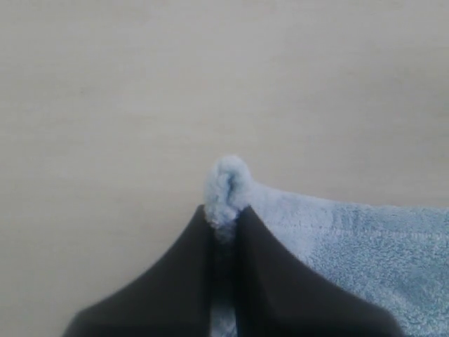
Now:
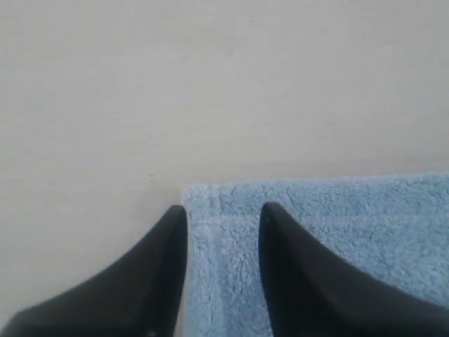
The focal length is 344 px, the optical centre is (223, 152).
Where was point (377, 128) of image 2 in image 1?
[224, 67]
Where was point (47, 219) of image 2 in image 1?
[17, 110]
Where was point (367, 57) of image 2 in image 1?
[229, 29]
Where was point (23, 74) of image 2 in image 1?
[12, 31]
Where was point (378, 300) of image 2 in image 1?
on the gripper
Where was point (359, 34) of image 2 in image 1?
[228, 15]
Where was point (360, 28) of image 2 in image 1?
[230, 12]
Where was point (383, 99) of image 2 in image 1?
[232, 52]
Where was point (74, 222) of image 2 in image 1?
[32, 112]
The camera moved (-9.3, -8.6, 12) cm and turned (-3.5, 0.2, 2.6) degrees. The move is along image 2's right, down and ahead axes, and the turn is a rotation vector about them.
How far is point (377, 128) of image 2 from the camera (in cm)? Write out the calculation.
Same point in image 1: (224, 67)
Lens distortion: small
With the camera's turn undone = (224, 67) rotated by (3.5, -0.2, -2.6) degrees = (218, 44)
Disparity in x = 218 - 377 = -159 px
Pixels from centre = 218 - 223 = -5 px
Depth = (focal length · move right - pixels from centre · move ahead) / disparity = (344 · (-9.3) - (-5) · 12) / (-159) = (-3199.2 - (-60)) / (-159) = -3139.2 / (-159) = 19.7 cm
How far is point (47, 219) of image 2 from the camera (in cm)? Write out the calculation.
Same point in image 1: (17, 110)
Lens distortion: small
With the camera's turn undone = (17, 110) rotated by (3.5, -0.2, -2.6) degrees = (11, 98)
Disparity in y = 98 - 219 = -121 px
Pixels from centre = 98 - 152 = -54 px
Depth = (focal length · move down - pixels from centre · move ahead) / disparity = (344 · (-8.6) - (-54) · 12) / (-121) = (-2958.4 - (-648)) / (-121) = -2310.4 / (-121) = 19.1 cm
